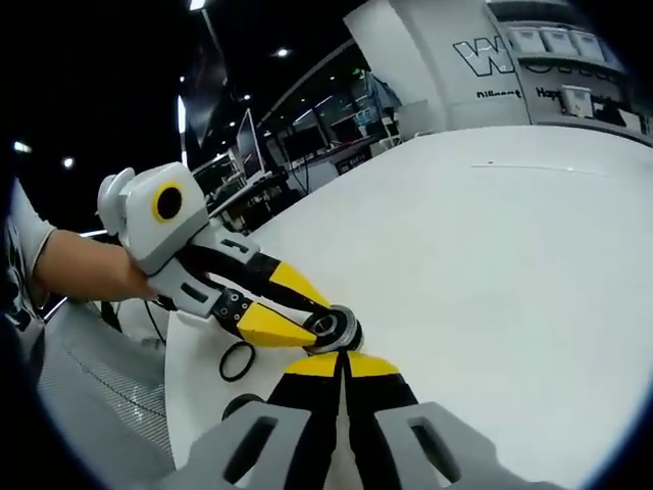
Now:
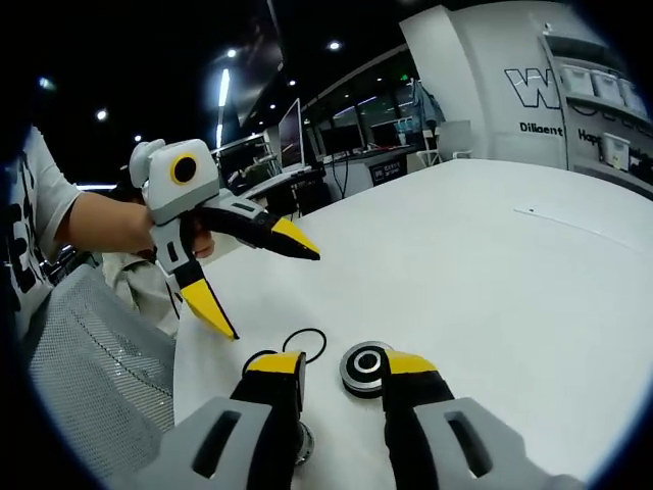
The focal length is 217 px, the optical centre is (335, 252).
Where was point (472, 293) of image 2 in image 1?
[436, 248]
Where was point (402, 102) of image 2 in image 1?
[358, 96]
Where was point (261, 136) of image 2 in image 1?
[226, 155]
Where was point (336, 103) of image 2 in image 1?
[294, 110]
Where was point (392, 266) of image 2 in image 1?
[353, 243]
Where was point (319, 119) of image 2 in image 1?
[280, 128]
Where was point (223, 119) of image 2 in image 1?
[186, 146]
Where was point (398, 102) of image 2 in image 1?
[354, 97]
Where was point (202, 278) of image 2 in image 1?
moved
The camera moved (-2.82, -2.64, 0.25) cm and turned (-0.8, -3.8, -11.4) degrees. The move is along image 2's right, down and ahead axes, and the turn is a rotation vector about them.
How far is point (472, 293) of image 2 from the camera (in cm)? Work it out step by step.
In image 1: (436, 248)
Lens distortion: too large to triangulate
Depth ≈ 17.8 cm
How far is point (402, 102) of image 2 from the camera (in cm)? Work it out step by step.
In image 1: (358, 96)
Lens distortion: too large to triangulate
Depth ≈ 285.5 cm
